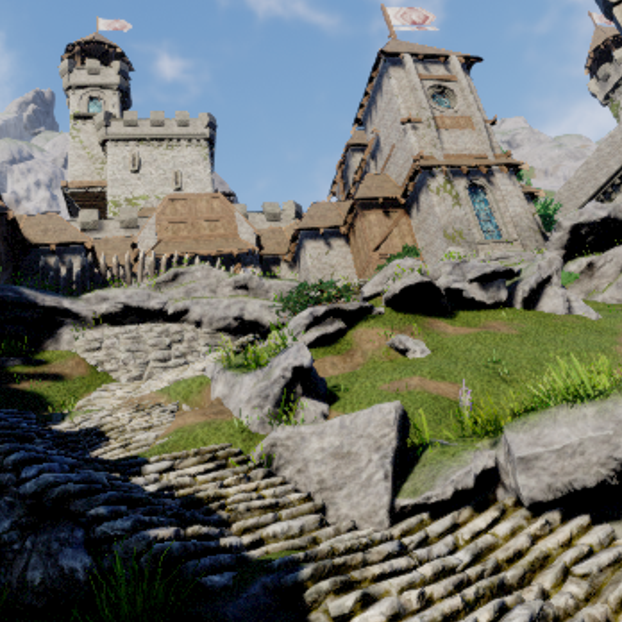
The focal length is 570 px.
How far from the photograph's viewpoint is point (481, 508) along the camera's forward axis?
27.6 feet

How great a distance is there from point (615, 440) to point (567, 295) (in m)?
13.2

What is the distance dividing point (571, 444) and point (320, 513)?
362cm

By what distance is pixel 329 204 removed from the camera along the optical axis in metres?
37.8

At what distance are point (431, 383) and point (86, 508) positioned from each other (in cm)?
811

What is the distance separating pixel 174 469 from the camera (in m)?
9.95

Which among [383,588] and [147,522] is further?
[147,522]

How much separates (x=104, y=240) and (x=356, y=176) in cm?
1715

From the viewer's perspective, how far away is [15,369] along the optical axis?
19850 millimetres

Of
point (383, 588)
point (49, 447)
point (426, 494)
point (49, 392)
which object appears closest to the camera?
point (383, 588)

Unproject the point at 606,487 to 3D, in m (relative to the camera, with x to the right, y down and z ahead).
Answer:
(3.93, 2.30, 7.45)

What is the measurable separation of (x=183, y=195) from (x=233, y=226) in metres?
3.48

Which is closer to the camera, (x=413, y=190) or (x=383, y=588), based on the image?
(x=383, y=588)

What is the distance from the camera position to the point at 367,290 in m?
19.1

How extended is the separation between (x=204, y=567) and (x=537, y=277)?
1590 centimetres

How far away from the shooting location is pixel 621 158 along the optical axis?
36198mm

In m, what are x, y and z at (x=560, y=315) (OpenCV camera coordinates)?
(8.37, 0.12, 18.37)

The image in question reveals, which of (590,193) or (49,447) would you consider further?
(590,193)

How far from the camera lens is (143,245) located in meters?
32.9

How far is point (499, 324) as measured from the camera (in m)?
17.7

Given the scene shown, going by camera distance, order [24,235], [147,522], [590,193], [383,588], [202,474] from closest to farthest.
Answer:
[383,588] → [147,522] → [202,474] → [24,235] → [590,193]

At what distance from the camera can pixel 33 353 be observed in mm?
20953

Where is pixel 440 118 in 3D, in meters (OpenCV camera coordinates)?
(7.91, -11.74, 32.95)
